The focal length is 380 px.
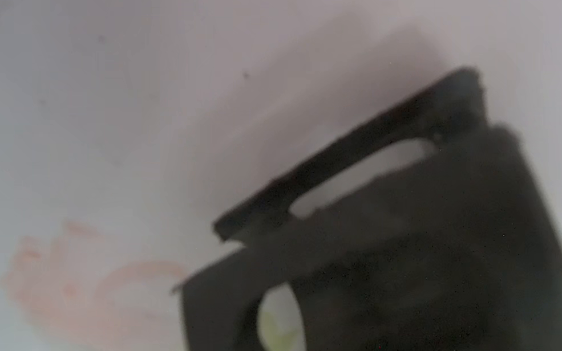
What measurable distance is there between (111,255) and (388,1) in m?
0.070

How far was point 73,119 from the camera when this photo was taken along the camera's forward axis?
0.243 ft

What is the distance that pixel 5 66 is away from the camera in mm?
72

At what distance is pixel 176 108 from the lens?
6.9 cm

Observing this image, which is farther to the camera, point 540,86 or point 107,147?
point 107,147

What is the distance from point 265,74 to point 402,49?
0.87 inches

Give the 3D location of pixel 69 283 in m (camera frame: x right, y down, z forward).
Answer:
(-0.042, 0.021, 0.092)

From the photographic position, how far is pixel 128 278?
0.089 meters

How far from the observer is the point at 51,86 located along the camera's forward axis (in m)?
0.072

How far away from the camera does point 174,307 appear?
91 millimetres

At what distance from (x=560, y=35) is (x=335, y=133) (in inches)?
1.52

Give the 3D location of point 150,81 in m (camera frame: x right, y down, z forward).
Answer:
(-0.020, -0.014, 0.068)

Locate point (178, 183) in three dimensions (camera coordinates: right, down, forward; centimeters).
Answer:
(-1.7, 0.1, 7.6)

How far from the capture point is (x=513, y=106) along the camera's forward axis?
2.24 inches

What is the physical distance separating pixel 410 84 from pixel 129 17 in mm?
44

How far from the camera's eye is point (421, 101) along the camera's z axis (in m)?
0.059

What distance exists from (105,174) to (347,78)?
0.152 feet

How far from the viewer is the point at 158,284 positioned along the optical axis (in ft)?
0.290

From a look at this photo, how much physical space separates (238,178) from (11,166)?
0.040 meters
